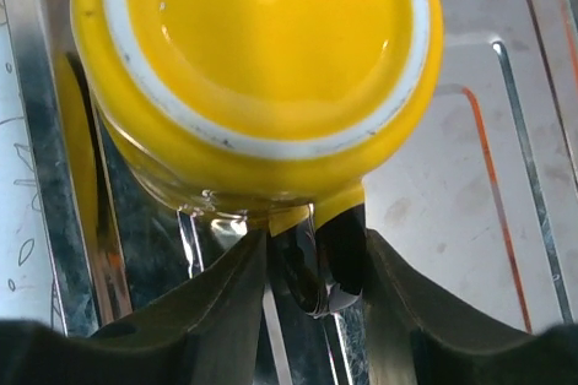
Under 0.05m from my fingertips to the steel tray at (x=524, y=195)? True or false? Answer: False.
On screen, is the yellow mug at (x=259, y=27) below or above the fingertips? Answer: In the picture, the yellow mug at (x=259, y=27) is above the fingertips.
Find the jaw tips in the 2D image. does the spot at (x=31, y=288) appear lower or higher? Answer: The spot at (x=31, y=288) is lower in the 2D image.
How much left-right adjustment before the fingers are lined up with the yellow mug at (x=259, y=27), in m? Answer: Estimate: 0.010m left.
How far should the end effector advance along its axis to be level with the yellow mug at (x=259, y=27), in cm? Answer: About 0.6cm along the axis.
